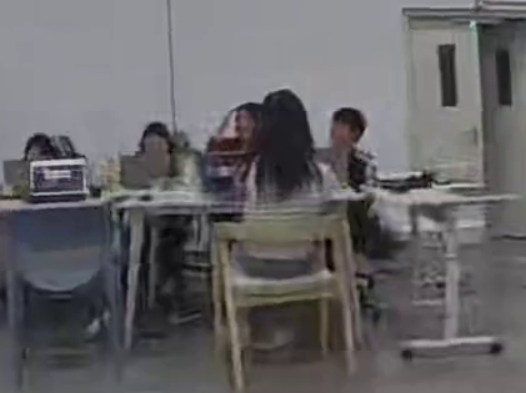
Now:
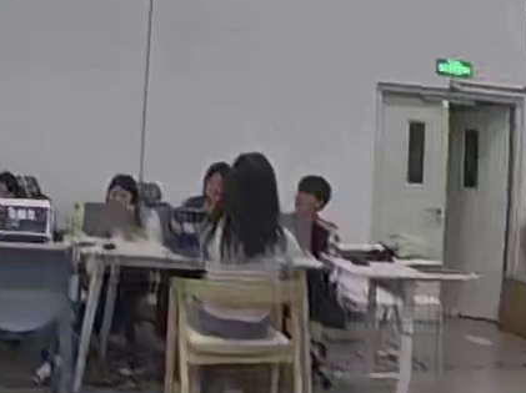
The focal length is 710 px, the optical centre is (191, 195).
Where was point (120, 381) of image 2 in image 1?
[171, 329]
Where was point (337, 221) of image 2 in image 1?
[374, 151]
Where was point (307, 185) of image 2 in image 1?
[341, 118]
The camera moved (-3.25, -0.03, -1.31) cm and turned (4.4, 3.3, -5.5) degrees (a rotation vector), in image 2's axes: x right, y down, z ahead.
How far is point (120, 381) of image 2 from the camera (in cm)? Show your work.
In image 1: (171, 329)
Lens distortion: small
Without the rotation = (171, 329) rotated by (-4.4, -3.3, 5.5) degrees = (114, 382)
Disparity in x = 114 - 120 = -6 px, too small to triangulate
Depth ~ 388.1 cm
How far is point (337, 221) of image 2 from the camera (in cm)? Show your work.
In image 1: (374, 151)
Lens distortion: small
Without the rotation = (374, 151) rotated by (-4.4, -3.3, 5.5) degrees = (332, 221)
Disparity in x = 332 - 337 = -5 px, too small to triangulate
Depth ~ 606.1 cm
